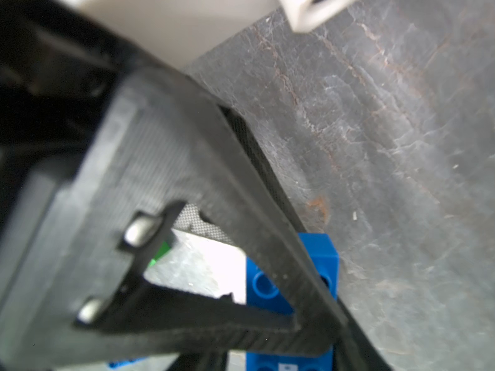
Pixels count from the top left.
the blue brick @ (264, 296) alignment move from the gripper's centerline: 0 inches left / 1 inch up
